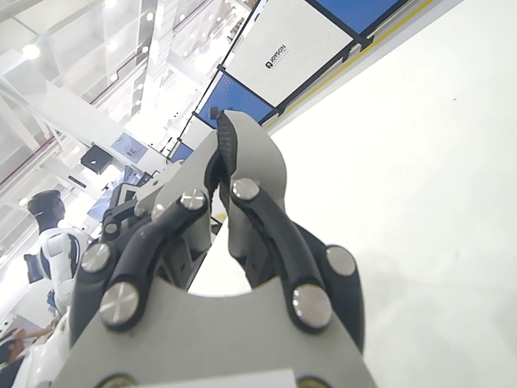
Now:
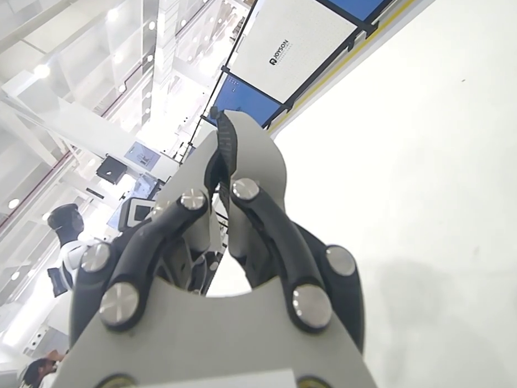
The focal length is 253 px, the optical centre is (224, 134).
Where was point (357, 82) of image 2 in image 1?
[352, 93]
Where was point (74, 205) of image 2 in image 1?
[56, 192]
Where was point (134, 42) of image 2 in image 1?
[130, 31]
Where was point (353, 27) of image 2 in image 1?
[349, 39]
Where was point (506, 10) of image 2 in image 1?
[501, 37]
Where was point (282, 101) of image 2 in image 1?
[275, 105]
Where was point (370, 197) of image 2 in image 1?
[359, 204]
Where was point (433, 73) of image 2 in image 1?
[427, 91]
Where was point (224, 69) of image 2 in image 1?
[219, 68]
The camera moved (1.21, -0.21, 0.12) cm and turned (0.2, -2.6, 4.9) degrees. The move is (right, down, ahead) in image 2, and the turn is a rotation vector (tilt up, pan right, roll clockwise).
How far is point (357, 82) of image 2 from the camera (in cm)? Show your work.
Match in image 1: (352, 93)
Lens distortion: small
Corrected for the turn = (352, 93) rotated by (-0.2, 2.6, -4.9) degrees = (363, 81)
Parallax in x = 363 - 357 = 6 px, too small to triangulate
Depth by eye ≈ 47.7 cm
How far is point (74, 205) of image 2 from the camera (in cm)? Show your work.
Match in image 1: (56, 192)
Lens distortion: too large to triangulate
Depth by eye ≈ 169.8 cm
